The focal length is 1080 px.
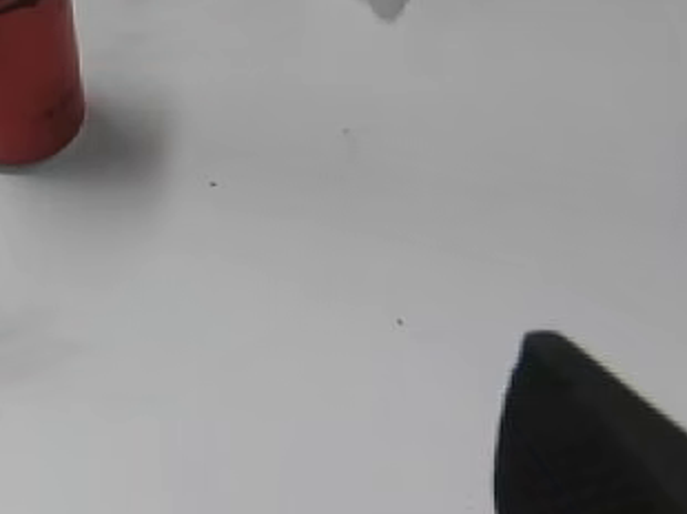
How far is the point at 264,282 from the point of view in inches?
15.76

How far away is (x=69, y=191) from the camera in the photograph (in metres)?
0.417

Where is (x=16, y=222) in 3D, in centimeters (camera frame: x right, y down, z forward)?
(-12.5, -1.3, 40.6)

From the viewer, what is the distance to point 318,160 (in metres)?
0.436

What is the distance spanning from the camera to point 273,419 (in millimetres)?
369

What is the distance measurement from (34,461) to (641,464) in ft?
0.953

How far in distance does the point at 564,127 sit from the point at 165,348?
0.191m

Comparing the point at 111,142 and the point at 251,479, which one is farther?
the point at 111,142

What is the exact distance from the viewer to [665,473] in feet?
0.309

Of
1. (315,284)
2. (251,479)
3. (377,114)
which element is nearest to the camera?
(251,479)

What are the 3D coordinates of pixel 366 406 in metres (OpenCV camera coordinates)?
(0.008, 0.051, 0.375)

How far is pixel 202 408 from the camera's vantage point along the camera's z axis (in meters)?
0.369

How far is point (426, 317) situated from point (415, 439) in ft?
0.158

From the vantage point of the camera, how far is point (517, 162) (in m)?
0.444

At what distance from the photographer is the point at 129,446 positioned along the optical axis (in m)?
0.359

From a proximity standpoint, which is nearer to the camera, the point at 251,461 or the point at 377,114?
the point at 251,461

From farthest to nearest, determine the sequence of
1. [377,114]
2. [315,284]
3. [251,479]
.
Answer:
1. [377,114]
2. [315,284]
3. [251,479]

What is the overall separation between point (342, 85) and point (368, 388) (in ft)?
0.472

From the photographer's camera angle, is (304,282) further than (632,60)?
No

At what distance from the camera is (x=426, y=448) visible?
36.8cm

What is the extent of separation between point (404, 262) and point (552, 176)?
7.5 centimetres

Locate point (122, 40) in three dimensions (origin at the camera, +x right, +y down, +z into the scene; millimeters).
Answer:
(-96, -95, 466)

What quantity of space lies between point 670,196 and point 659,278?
41 millimetres
